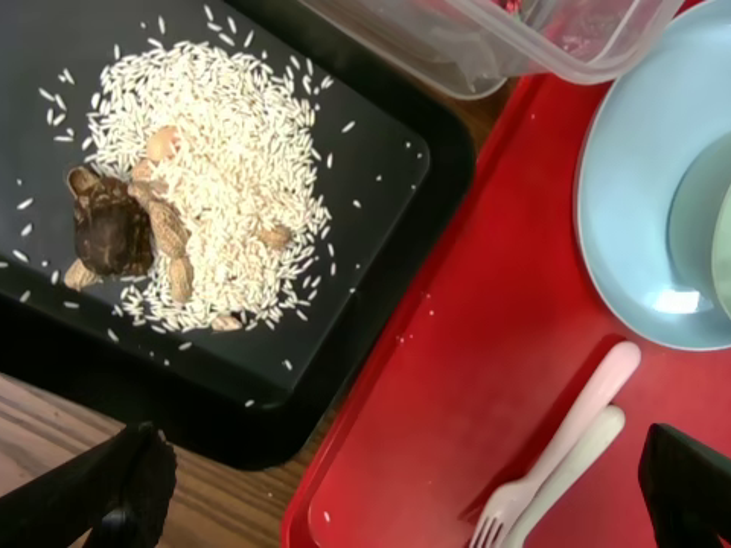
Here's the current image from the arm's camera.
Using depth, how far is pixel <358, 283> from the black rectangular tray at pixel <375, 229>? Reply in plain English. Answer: The estimated distance from the black rectangular tray at pixel <375, 229> to pixel <358, 283> is 2.9 cm.
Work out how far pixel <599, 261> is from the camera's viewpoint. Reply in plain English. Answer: In camera coordinates, pixel <599, 261> has a depth of 25.9 cm.
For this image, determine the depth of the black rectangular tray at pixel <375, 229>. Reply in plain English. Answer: The distance between the lens and the black rectangular tray at pixel <375, 229> is 24.8 cm.
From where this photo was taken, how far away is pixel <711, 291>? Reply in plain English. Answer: The camera depth at pixel <711, 291> is 24.7 cm.
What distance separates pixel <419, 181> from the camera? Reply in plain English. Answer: Seen from the camera, pixel <419, 181> lies at a depth of 24.4 cm.
